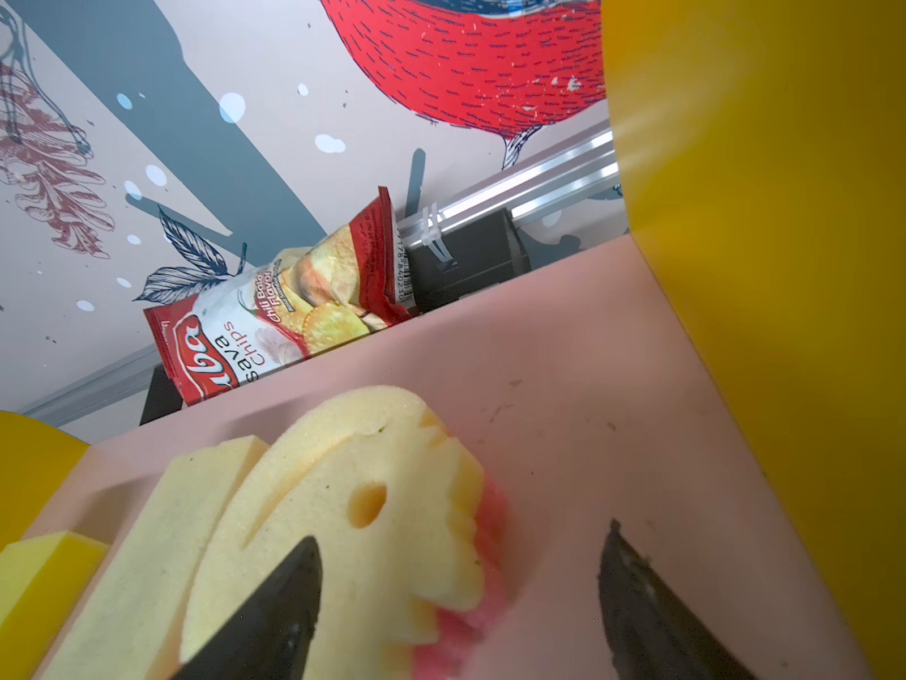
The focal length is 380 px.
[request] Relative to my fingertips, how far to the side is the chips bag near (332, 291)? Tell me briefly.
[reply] 8.5 centimetres left or so.
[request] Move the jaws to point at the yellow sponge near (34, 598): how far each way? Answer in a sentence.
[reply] Go 22.8 centimetres left and 12.3 centimetres down.
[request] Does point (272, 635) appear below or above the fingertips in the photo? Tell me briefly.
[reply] Point (272, 635) appears below the fingertips in the photo.
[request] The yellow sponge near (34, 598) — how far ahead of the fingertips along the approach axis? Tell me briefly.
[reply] 6.4 centimetres.
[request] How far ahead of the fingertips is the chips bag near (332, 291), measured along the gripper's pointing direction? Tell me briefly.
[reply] Around 18.6 centimetres forward.
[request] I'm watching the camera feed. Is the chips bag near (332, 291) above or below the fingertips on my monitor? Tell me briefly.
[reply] In the picture, the chips bag near (332, 291) is above the fingertips.
